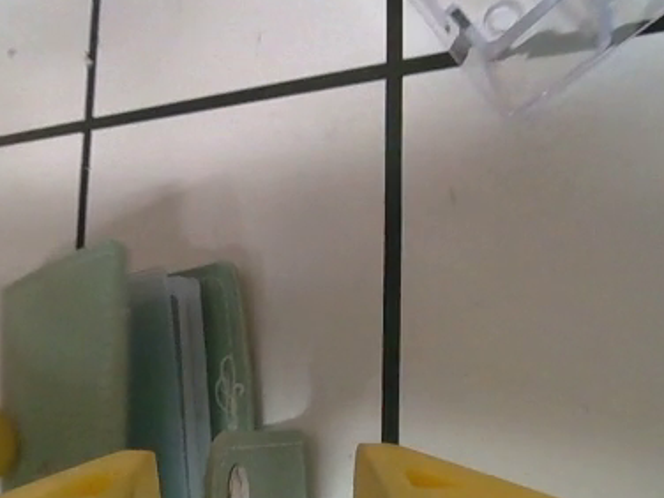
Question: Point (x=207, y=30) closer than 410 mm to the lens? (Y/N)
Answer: Y

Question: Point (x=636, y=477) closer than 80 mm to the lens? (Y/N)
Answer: N

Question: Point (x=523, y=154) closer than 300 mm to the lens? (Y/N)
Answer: Y

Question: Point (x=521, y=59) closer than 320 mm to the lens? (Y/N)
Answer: Y

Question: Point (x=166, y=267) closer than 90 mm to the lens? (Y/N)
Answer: N

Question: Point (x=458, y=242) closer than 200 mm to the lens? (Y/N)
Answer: Y

